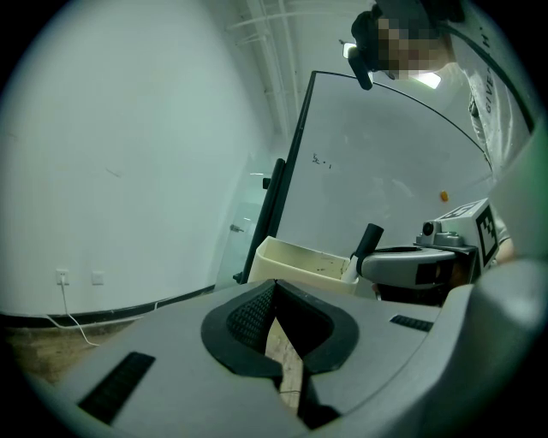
Is pixel (250, 123) in front of pixel (180, 181), as seen from the camera?
no
Work out how far pixel (250, 123) is from pixel (316, 283). (in meters) No need to be exact. Tell me briefly.
Approximately 2.34 m.
Tell me the distance from the viewpoint to pixel (160, 248). (in meters) No need to be exact. Tell me briefly.
Depth: 0.96 m.
Kindly provide the distance between pixel (330, 260) and pixel (180, 181). (in meters) No need to be exact. Tell me briefly.
It's about 1.36 m.
Pixel (330, 260): more than 0.39 m from the lens or not?
no
Could you work out the distance between pixel (199, 242) and pixel (160, 248) in meters? No need to be exact. Tell me briefly.
Roughly 0.48 m in a straight line.
